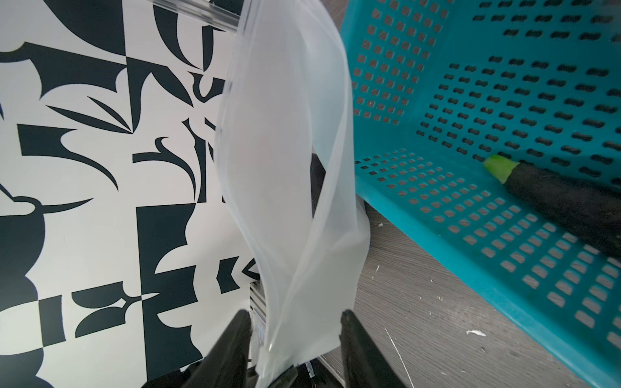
(1) What's the range from the camera to pixel (100, 232)?
Solution: 0.496 m
(2) How far back from the lens is pixel (47, 260)?
Solution: 0.449 m
(3) Not the pixel distance, the real one: how far is pixel (409, 144) from pixel (416, 272)?
Solution: 0.141 m
(4) Identify whichever of pixel (172, 236) and pixel (512, 78) lies farther from the camera.
Solution: Pixel (172, 236)
(5) Is pixel (409, 144) farther from the camera than pixel (384, 231), or is it the other way around?
Solution: Pixel (384, 231)
(6) Please tell me the depth of pixel (416, 272) as seen from the camera.
Solution: 0.260 m
(7) what's the real distance pixel (384, 231) to pixel (172, 236)
Solution: 0.534 m
(8) What's the length of the vector from pixel (100, 232) to pixel (47, 260)?
Solution: 0.096 m
